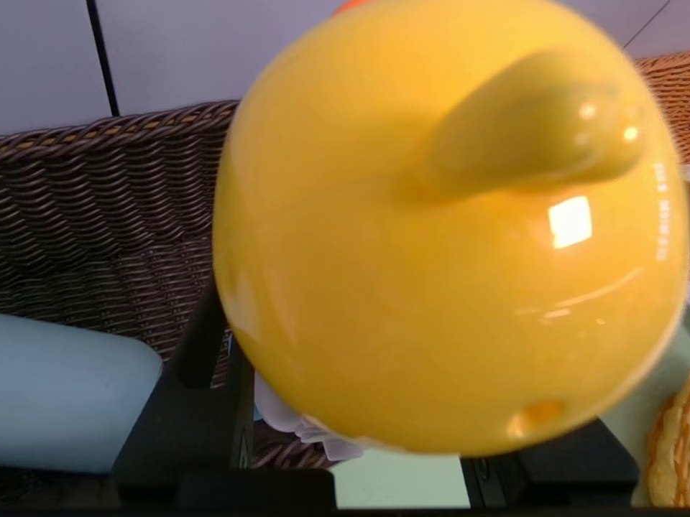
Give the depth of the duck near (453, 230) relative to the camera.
6.9 cm.

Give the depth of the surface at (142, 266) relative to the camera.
30.6 cm.

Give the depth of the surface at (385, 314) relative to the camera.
7.1 cm.

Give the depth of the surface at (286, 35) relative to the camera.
24.1 cm.

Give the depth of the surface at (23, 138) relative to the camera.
21.6 cm.

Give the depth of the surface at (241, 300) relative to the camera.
8.0 cm.

